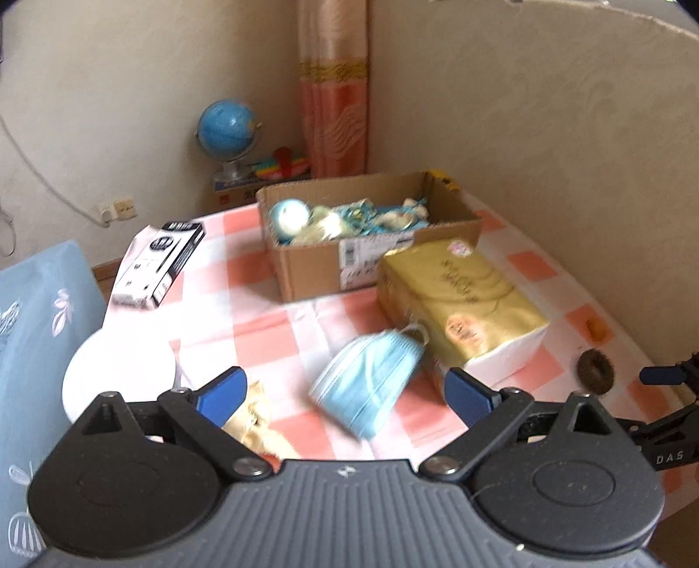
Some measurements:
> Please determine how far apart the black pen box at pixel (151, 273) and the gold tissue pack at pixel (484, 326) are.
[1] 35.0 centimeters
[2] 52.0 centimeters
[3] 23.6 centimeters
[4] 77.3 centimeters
1
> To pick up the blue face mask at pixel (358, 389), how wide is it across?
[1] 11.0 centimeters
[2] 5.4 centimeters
2
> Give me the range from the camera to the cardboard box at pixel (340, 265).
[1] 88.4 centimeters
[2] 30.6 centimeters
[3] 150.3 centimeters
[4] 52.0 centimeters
2
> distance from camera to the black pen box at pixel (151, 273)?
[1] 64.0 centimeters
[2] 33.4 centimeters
2
